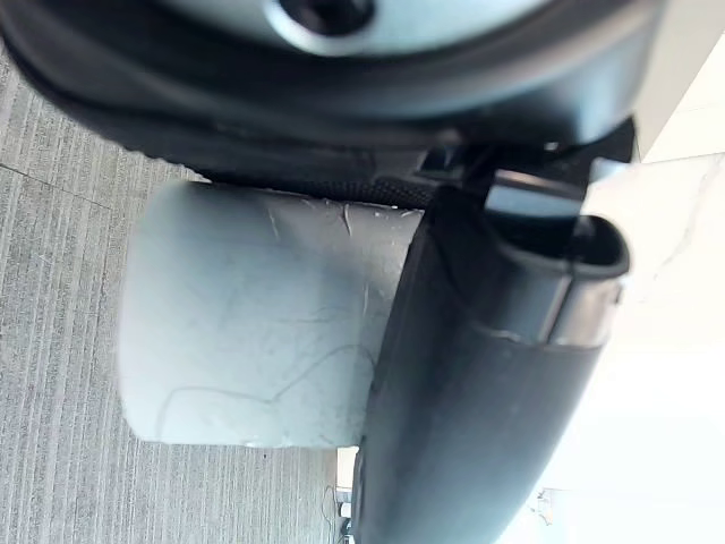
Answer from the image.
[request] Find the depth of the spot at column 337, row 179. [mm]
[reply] 65
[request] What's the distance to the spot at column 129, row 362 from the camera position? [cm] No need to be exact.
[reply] 9
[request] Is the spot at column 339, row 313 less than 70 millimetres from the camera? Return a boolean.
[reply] False
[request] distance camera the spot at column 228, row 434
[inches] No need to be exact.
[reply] 4
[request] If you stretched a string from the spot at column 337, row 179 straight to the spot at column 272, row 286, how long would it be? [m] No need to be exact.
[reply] 0.04
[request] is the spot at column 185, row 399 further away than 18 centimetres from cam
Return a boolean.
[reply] False
